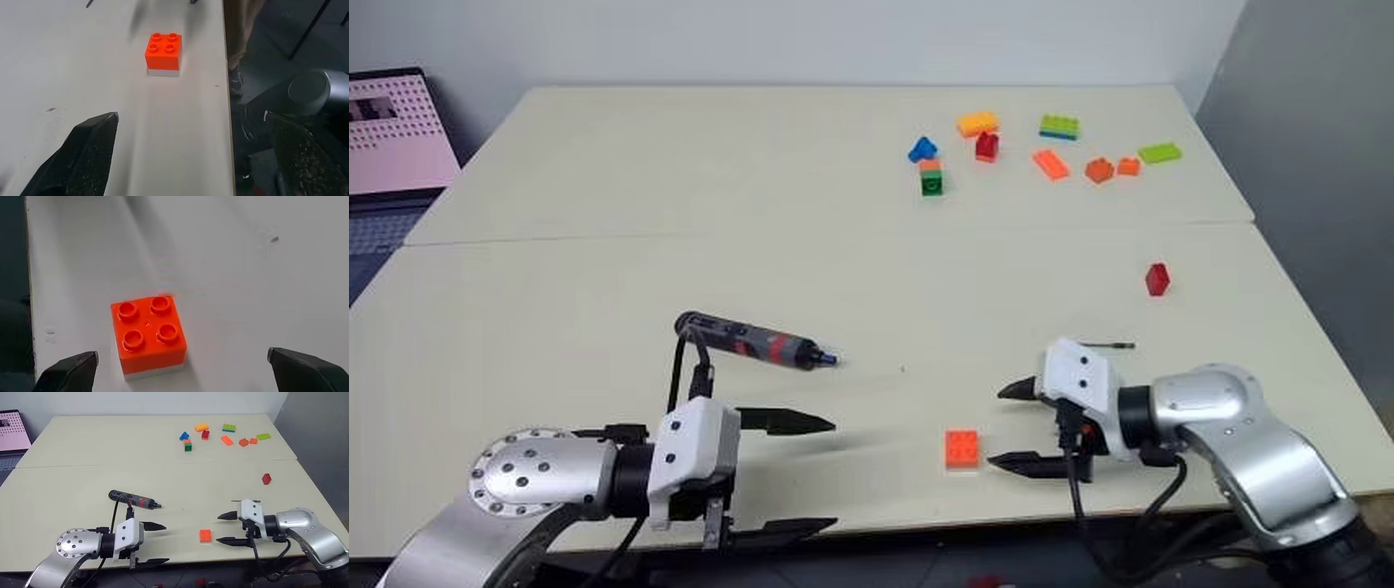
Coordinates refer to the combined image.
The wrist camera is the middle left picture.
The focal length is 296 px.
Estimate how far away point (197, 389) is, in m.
0.16
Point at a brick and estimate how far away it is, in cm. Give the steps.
Position in the image: (148, 336)
Endpoints: (142, 298), (156, 370)
Apparent size = √((156 − 142)² + (370 − 298)²) = 73 px
Real size ≈ 3.6 cm
Distance = focal length × real size ÷ apparent size = 296 × 3.6 ÷ 73 = 14.6 cm
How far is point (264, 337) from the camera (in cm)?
17.2
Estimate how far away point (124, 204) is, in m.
0.23
